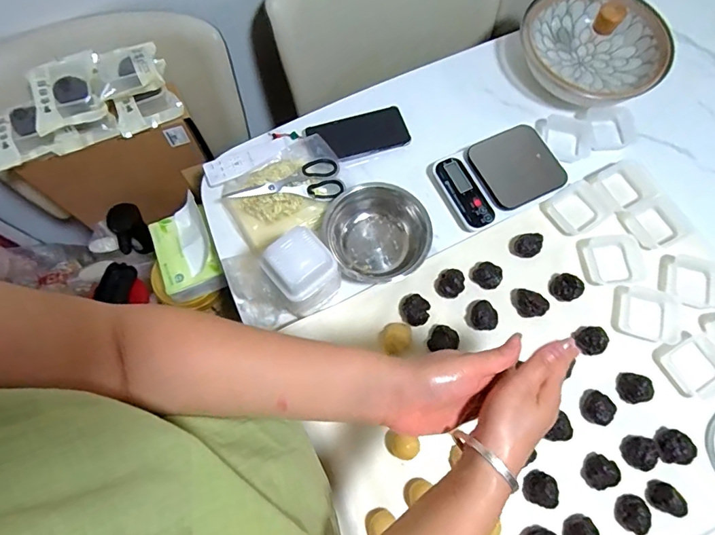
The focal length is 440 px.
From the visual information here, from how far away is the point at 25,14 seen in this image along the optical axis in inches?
30.28

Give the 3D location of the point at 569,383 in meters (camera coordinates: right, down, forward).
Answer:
(0.285, 0.157, 0.588)

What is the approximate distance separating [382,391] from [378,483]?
0.894 feet

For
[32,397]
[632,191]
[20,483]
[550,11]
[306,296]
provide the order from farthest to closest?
[550,11]
[632,191]
[306,296]
[32,397]
[20,483]

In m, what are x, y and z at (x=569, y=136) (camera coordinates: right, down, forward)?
(0.347, -0.214, 0.714)

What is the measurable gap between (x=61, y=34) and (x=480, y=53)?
2.228 ft

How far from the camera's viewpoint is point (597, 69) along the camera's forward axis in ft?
2.470

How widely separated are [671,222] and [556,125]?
0.228 meters

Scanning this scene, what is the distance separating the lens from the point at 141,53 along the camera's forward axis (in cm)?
61.4

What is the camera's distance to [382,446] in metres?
0.562

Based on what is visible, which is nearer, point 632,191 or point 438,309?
point 438,309

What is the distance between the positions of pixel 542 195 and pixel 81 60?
0.701 m

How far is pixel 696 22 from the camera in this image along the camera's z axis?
0.802m

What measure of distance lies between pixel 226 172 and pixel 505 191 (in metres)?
0.427

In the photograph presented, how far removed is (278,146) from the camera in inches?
26.86

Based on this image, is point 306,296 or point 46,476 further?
point 306,296

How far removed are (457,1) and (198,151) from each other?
54.2 cm

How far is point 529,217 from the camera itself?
0.663m

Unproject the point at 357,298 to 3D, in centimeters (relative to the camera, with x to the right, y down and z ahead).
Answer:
(0.0, 4.4, 62.6)

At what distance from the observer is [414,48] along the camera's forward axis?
2.779ft

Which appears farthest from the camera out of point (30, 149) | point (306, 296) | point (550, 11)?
point (550, 11)

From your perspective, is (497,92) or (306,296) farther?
(497,92)

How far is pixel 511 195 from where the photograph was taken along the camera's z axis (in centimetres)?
65.1
